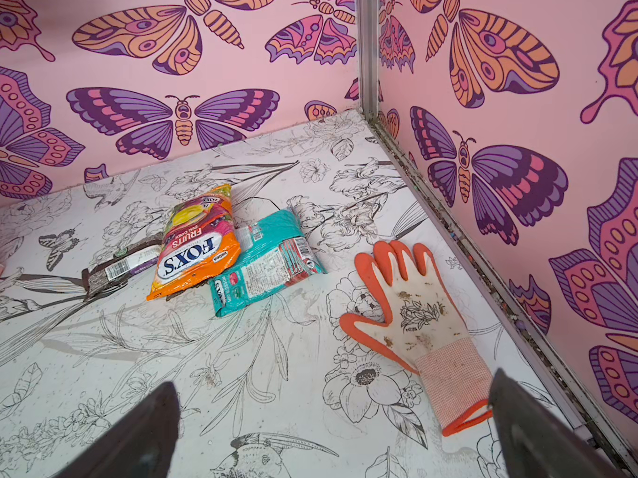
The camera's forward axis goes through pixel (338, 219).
Please report the offset of the orange glove from the fingertips as a signed x, y, z triple in inches along the camera axes x right, y up, z backward. -> (3.9, -2.9, -10.2)
I need the 3D location of the teal packet in the camera's coordinate frame (x right, y up, z backward). What is it in inches? -> (-3.0, -2.2, -16.9)
